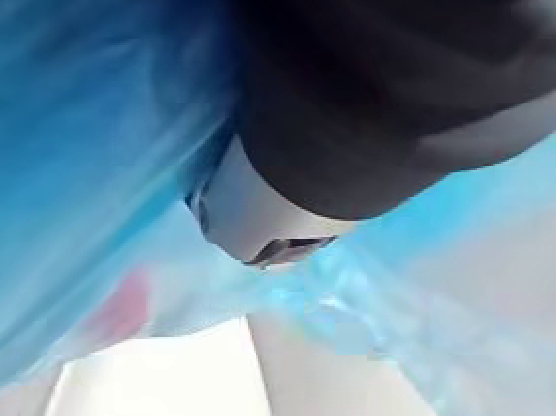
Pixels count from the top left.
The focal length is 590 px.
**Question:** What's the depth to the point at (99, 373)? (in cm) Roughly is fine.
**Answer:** 62 cm

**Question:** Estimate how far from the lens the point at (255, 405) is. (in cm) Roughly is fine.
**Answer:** 85 cm

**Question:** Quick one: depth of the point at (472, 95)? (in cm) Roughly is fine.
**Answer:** 8 cm

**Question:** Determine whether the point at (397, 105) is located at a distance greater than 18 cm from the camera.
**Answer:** nope

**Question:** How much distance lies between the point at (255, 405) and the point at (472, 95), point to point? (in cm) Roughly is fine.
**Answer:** 83 cm

